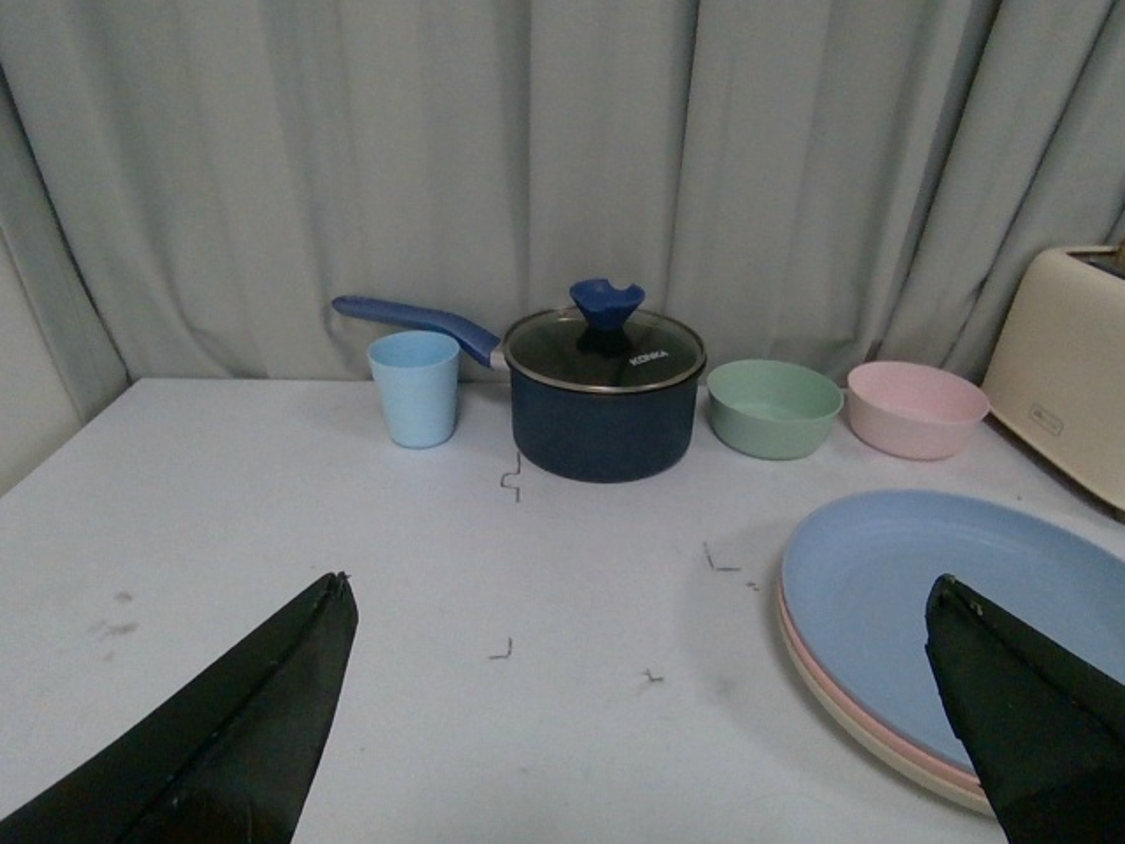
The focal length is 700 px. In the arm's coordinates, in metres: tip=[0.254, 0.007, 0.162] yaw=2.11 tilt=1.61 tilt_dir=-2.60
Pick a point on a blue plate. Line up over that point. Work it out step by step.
Blue plate: at (897, 598)
Going straight down, the gripper lands: below the image
Offset right in the image ≈ 0.217 m
Offset up in the image ≈ 0.267 m
Image right, in the arm's axes = (cos(yaw), sin(yaw)) = (cos(2.11), sin(2.11)) = (-0.513, 0.858)
Image up, in the arm's axes = (-sin(yaw), cos(yaw)) = (-0.858, -0.513)
Move = offset right × image right + offset up × image up = 0.217 × (-0.513, 0.858) + 0.267 × (-0.858, -0.513) = (-0.340, 0.049) m
Goal = tip + move = (0.254, 0.007) + (-0.340, 0.049) = (-0.086, 0.056) m
Length of the move = √((-0.340)² + 0.049²) = 0.344 m
Lined up before the move (within 0.02 m)? 0.344 ≥ 0.02, so no
